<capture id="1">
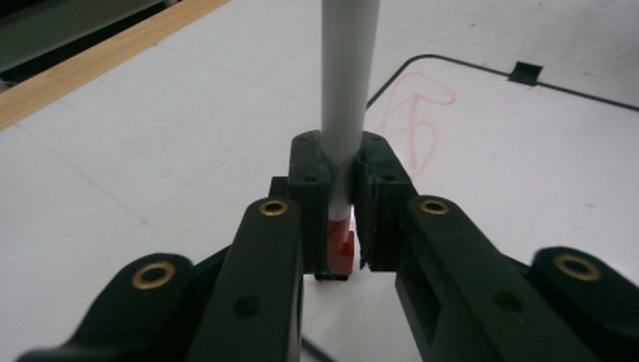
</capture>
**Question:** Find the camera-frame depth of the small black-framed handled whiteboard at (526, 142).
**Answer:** The camera is 17.7 centimetres from the small black-framed handled whiteboard at (526, 142).

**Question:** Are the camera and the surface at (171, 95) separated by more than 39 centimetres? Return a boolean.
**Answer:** False

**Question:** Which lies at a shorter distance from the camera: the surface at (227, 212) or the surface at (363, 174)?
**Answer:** The surface at (363, 174) is closest.

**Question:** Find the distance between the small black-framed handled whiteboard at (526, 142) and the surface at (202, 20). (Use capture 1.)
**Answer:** That's roughly 29.4 centimetres.

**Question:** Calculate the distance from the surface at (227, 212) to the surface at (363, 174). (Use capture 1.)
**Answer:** Best guess: 10.1 centimetres.

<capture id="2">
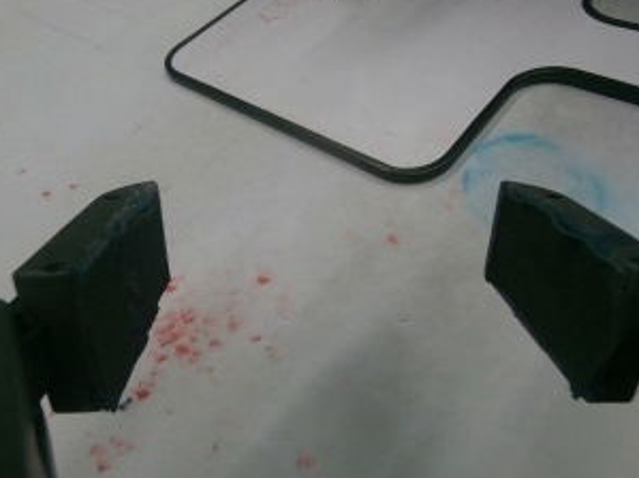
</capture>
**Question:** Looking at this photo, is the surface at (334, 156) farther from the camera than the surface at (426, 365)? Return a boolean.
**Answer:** True

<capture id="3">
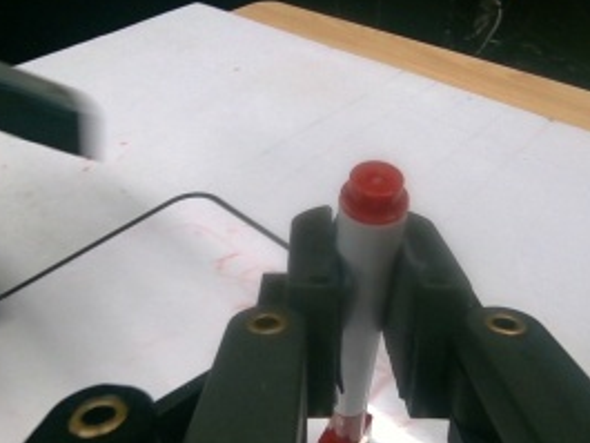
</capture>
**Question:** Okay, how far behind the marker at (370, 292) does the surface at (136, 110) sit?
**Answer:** The surface at (136, 110) sits 27.4 centimetres further back.

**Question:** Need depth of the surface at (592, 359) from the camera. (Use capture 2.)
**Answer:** The camera is 8.1 centimetres from the surface at (592, 359).

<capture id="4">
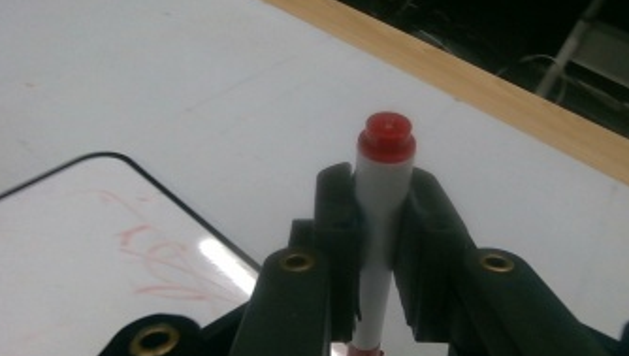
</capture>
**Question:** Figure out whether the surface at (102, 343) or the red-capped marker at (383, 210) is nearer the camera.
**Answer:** The nearer one is the red-capped marker at (383, 210).

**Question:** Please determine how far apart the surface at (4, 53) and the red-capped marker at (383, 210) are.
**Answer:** ~30.7 centimetres

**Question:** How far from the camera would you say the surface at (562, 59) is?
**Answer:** 136.5 centimetres or so.

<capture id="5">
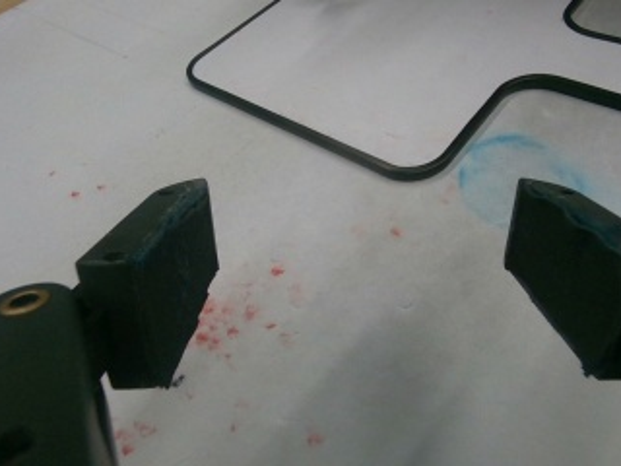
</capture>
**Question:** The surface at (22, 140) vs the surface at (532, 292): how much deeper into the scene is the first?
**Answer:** Around 13.9 centimetres deeper.

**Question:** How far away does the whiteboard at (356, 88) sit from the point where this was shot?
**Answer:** Around 20.2 centimetres.

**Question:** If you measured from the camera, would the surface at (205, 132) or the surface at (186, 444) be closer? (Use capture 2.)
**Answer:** The surface at (186, 444) is nearer the lens.

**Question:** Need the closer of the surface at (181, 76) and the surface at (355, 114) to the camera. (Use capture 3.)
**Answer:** That's the surface at (355, 114).

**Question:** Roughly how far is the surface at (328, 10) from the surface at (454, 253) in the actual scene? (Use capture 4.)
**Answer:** It's about 40.6 centimetres.

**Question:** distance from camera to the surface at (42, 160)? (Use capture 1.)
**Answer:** The depth is 20.4 centimetres.

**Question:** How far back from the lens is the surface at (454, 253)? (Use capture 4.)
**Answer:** Maybe 7.4 centimetres.

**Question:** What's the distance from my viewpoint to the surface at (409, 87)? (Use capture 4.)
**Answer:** It's roughly 31.2 centimetres from the lens.

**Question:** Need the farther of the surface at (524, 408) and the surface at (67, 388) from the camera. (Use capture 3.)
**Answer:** the surface at (67, 388)

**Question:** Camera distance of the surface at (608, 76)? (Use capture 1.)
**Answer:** I'd estimate 21.1 centimetres.

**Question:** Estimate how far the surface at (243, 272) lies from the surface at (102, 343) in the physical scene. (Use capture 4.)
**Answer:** The distance is about 5.9 centimetres.

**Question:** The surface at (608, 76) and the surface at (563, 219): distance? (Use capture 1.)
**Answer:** Around 13.2 centimetres, point to point.

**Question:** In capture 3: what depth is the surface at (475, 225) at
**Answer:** Approximately 24.6 centimetres.

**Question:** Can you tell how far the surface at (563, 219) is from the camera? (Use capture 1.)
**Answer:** Around 14.6 centimetres.

